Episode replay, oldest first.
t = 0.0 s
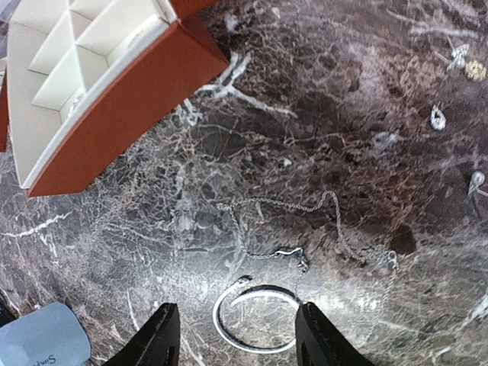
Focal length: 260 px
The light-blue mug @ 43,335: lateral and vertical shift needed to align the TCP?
I'd say 20.5 cm to the left and 14.0 cm down.
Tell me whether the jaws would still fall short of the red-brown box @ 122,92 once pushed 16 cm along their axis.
no
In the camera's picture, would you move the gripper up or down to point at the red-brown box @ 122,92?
Move up in the image.
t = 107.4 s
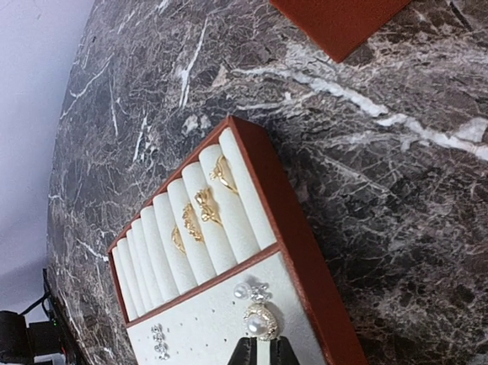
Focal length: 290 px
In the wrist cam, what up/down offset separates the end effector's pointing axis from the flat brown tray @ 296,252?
Jog 2.6 cm up.
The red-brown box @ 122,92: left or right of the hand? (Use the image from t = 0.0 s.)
Left, judging by the image.
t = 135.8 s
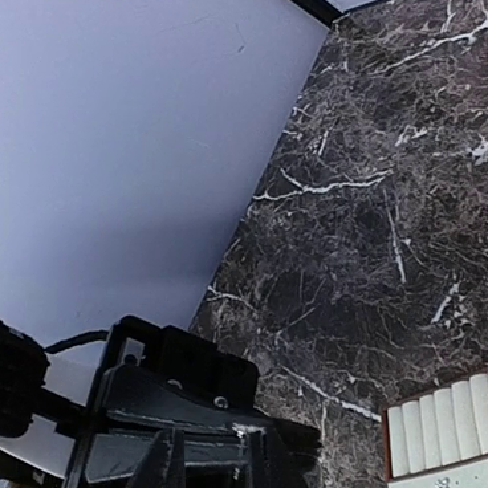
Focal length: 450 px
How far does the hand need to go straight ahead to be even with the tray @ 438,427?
11.9 cm along the approach axis.
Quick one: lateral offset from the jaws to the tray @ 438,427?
That's 15.7 cm to the right.
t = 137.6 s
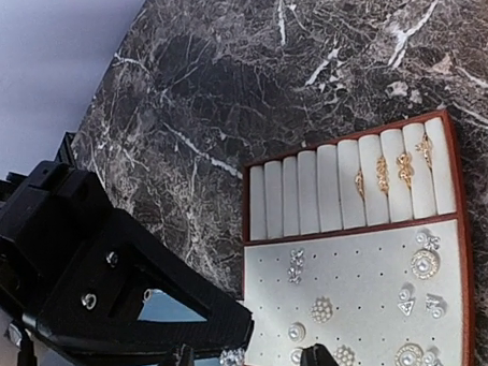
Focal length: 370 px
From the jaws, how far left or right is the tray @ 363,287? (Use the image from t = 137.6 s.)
Roughly 6.7 cm to the right.
